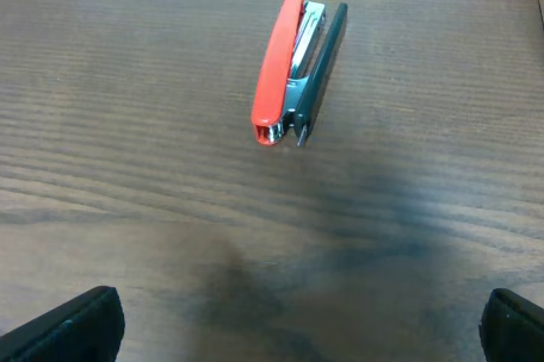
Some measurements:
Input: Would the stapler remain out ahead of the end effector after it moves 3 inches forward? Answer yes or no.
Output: Yes.
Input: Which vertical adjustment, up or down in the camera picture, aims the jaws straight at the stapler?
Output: Up.
